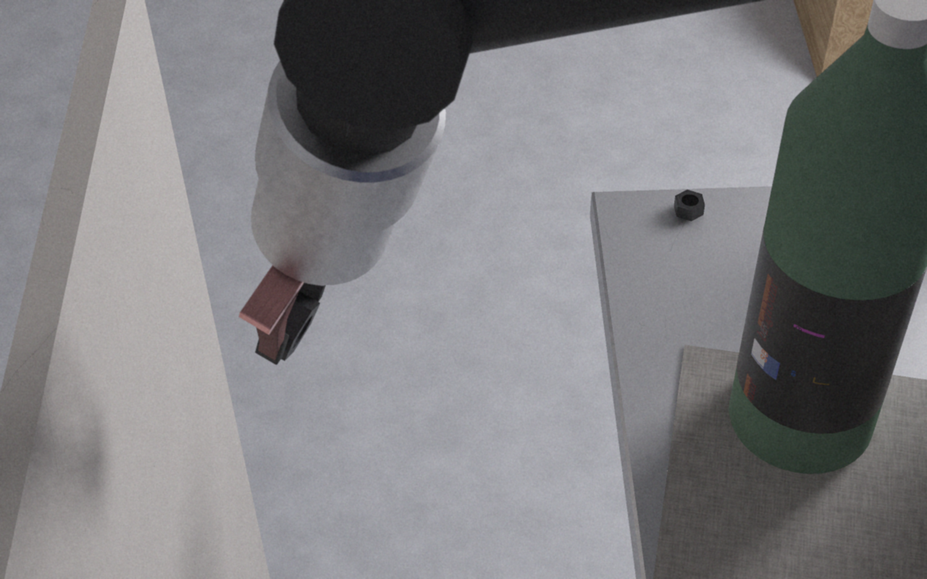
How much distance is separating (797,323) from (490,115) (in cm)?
171.3

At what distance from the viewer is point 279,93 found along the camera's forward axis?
57.3 centimetres

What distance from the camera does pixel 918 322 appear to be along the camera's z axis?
3.090 feet

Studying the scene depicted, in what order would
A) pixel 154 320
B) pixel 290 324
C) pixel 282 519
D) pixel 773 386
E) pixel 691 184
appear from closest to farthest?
pixel 290 324, pixel 773 386, pixel 154 320, pixel 282 519, pixel 691 184

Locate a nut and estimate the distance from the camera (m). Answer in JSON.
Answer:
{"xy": [689, 200], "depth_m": 1.016}

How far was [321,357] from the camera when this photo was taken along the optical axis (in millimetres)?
2097

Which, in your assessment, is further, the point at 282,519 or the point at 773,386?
the point at 282,519

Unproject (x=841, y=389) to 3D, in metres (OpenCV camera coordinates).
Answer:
(0.210, 0.055, 0.800)

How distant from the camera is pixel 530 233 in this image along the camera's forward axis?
2.261m

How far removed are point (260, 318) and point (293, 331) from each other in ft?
0.352

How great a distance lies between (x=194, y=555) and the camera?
1020mm

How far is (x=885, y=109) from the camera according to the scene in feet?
2.218

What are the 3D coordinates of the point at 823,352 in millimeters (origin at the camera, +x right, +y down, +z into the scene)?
(194, 34, 779)

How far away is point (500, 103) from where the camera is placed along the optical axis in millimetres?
2472

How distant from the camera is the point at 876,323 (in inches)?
29.98

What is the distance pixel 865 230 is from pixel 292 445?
4.511 feet

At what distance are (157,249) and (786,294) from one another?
40.2 cm

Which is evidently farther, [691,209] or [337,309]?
[337,309]
